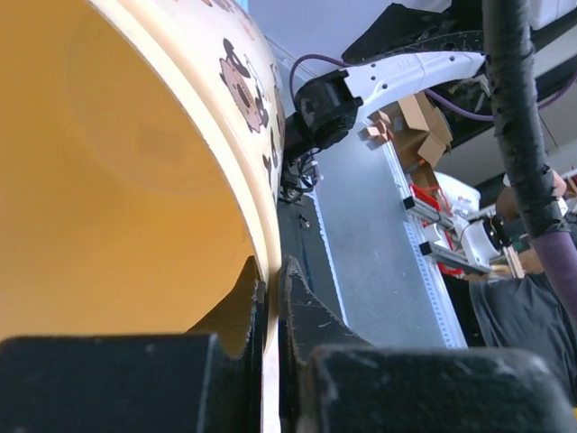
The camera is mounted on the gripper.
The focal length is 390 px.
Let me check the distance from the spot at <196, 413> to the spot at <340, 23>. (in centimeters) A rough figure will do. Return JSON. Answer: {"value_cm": 90}
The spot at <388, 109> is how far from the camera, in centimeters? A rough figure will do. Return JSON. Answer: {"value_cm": 341}
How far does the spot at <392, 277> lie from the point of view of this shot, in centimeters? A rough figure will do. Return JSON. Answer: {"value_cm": 75}
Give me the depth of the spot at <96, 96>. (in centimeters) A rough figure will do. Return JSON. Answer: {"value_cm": 19}
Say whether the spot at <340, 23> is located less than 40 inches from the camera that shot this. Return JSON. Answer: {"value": true}
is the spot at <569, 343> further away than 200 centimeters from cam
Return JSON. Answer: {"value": false}
